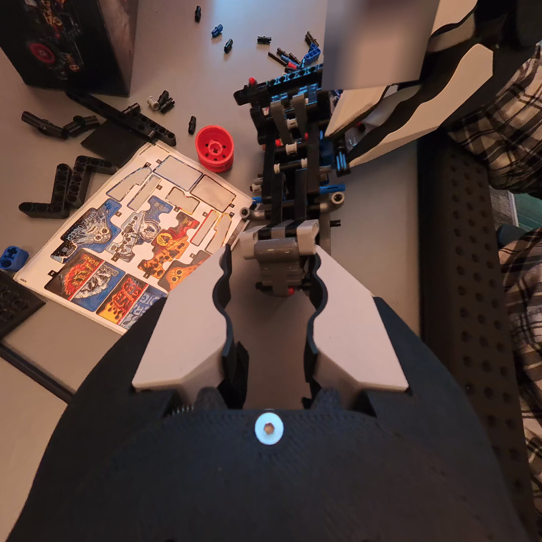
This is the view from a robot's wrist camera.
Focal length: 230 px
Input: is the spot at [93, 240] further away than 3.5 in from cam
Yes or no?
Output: Yes.
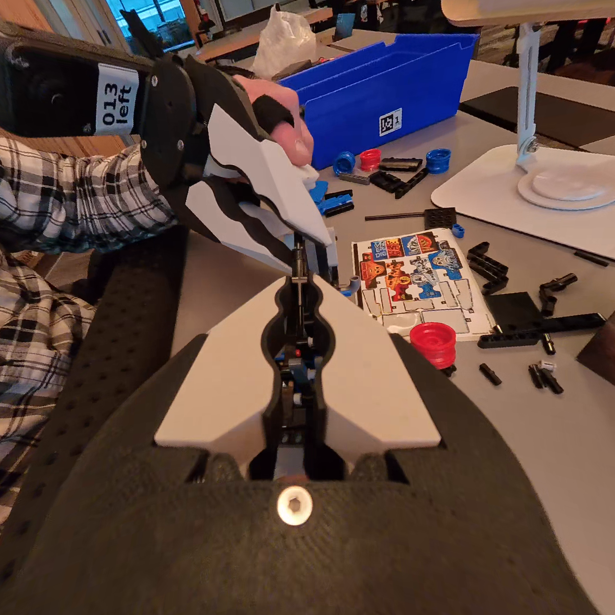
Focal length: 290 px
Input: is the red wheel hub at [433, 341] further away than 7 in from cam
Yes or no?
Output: Yes.
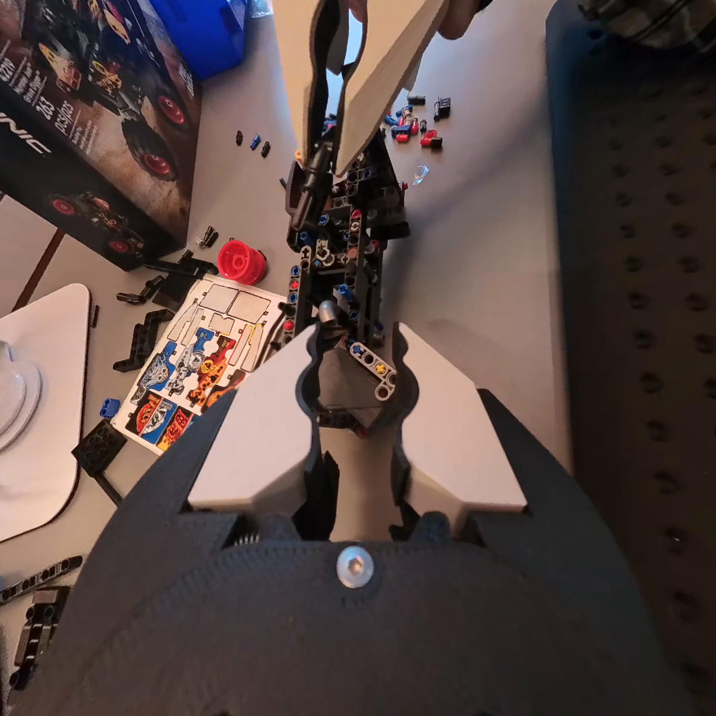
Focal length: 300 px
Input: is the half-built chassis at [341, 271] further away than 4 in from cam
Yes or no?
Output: Yes.
